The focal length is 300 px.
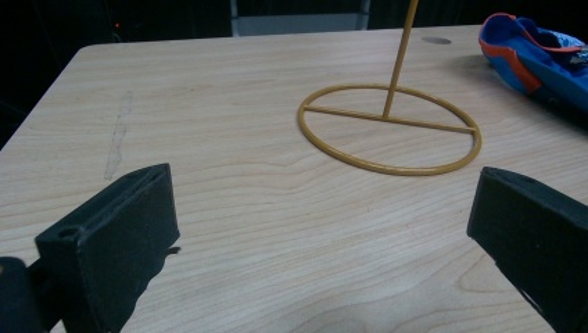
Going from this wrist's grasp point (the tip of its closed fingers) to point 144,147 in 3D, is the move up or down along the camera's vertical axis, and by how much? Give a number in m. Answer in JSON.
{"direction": "up", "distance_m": 0.022}

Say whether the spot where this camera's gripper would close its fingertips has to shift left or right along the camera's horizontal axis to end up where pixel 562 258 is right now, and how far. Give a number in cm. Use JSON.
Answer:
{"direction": "right", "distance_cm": 4.7}

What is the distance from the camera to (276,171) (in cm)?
21.4

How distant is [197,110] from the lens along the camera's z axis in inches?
11.20

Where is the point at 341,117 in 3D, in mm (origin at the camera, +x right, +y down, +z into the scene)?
(44, -46, 280)

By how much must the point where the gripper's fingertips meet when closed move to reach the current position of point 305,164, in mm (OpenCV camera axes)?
(-1, -9, 108)

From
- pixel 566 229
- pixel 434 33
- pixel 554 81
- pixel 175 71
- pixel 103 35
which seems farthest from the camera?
pixel 103 35

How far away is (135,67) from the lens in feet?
1.215

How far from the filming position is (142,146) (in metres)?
0.234

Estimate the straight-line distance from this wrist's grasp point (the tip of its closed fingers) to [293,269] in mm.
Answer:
59

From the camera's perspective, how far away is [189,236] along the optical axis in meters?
0.165

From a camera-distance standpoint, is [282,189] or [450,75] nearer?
[282,189]

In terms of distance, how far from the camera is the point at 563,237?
0.063 metres

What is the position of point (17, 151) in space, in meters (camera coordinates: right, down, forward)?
(-0.208, -0.011, 0.224)

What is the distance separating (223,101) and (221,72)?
3.26 inches

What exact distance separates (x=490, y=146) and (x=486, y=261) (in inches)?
5.07

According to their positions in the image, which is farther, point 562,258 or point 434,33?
point 434,33

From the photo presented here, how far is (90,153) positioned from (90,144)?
0.042 ft

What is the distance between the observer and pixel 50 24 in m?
1.075

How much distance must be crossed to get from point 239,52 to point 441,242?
37.3 centimetres

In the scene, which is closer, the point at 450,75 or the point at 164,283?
the point at 164,283

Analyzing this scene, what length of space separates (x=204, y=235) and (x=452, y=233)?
141mm

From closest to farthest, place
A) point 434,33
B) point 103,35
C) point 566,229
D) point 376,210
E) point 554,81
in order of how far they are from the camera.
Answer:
point 566,229, point 376,210, point 554,81, point 434,33, point 103,35

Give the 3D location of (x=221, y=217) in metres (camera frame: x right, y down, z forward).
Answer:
(-0.043, 0.030, 0.178)

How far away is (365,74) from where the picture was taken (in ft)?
1.223

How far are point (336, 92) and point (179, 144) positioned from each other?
17.4 cm

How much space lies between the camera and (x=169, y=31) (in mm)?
1568
